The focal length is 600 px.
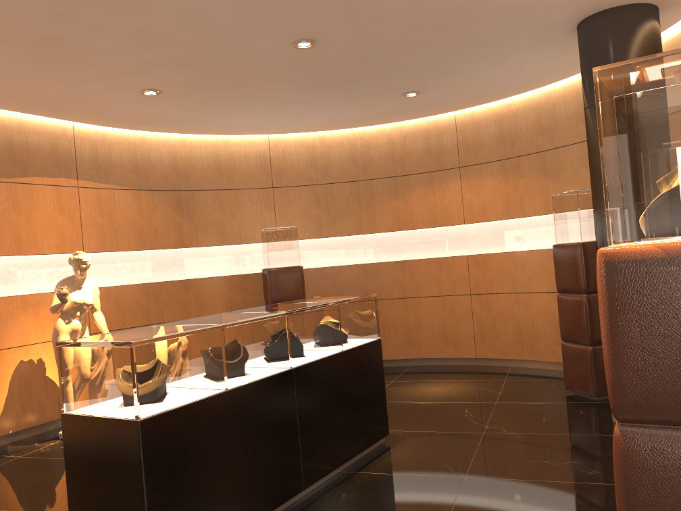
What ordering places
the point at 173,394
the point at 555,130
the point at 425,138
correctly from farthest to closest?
the point at 425,138 > the point at 555,130 > the point at 173,394

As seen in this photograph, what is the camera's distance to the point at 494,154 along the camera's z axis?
753 centimetres

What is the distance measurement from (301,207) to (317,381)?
4467mm

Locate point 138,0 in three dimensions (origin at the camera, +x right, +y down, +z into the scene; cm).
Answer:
(-130, -165, 387)

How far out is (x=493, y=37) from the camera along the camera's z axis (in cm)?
513

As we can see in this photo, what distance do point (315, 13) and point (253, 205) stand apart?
4108mm

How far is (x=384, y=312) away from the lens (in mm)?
8253

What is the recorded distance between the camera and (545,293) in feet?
23.4

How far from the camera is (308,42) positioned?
4.82 m

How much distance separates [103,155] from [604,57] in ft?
17.7

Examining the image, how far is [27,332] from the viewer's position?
612cm

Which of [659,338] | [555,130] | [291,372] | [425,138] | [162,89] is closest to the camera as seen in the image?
[659,338]

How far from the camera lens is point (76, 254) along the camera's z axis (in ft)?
19.3

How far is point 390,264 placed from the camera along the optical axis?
8220 millimetres

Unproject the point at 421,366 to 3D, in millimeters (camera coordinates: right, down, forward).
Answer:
(1097, 1501, 8142)

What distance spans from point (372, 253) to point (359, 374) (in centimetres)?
379

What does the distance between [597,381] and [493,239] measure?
8.10ft

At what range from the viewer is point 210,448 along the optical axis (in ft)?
10.5

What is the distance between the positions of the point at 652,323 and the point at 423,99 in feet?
18.9

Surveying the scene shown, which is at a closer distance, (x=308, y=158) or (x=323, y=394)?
(x=323, y=394)

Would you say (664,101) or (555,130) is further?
(555,130)

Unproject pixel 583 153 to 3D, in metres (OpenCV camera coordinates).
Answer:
(2.68, -1.12, 6.61)

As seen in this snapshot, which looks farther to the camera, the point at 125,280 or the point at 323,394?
the point at 125,280
